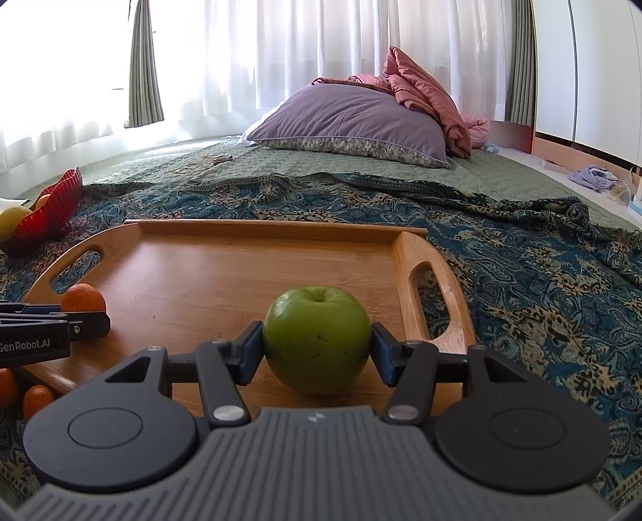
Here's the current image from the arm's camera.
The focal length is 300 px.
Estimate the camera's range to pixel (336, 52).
131.0 cm.
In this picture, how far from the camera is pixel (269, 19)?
123.1 cm.
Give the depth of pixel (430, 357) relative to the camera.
8.2 cm.
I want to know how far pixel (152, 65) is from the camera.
126.9 cm.
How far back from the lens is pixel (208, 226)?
32.7 cm.
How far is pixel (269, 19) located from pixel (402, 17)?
71.7 cm.
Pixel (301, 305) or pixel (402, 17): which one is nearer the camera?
Pixel (301, 305).
